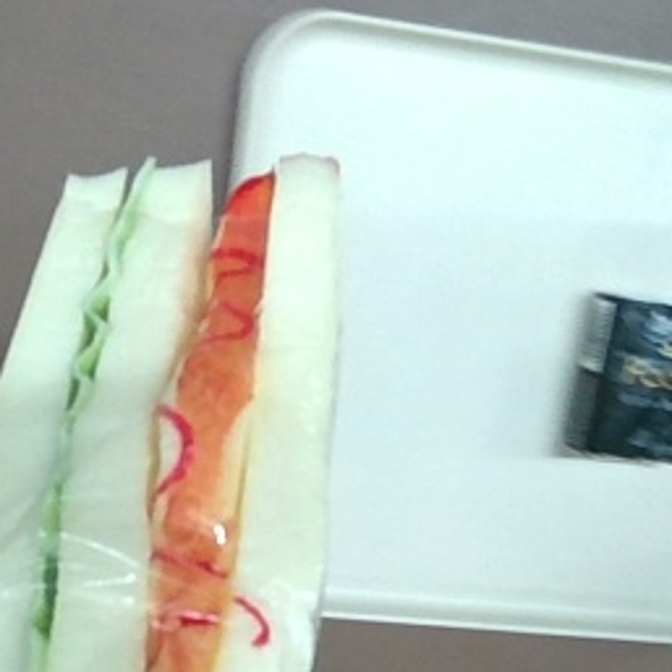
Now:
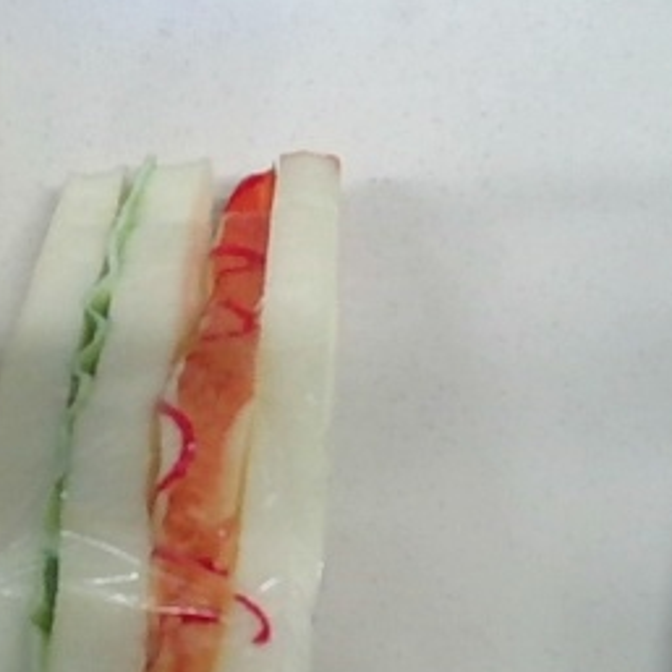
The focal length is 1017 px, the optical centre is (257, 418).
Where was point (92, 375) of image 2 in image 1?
moved
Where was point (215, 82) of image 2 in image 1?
[367, 160]
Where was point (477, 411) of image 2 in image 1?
[467, 315]
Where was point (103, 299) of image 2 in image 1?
moved
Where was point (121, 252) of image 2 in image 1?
moved
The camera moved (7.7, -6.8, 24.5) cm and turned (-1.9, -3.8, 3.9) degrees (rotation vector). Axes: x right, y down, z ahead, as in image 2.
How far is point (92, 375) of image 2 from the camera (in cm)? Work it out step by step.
In image 1: it moved, so can't triangulate
Depth ≈ 15.9 cm
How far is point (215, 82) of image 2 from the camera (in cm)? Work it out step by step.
In image 1: (367, 160)
Lens distortion: small
With the camera's turn undone = (367, 160) rotated by (1.9, 3.8, -3.9) degrees = (418, 112)
Disparity in x = 418 - 215 = 203 px
Pixels from centre = 418 - 257 = 161 px
Depth = (focal length * move right - pixels from centre * move ahead) / disparity = (1017 * 7.7 - 161 * 24.5) / 203 = (7830.9 - 3944.5) / 203 = 3886.4 / 203 = 19.1 cm
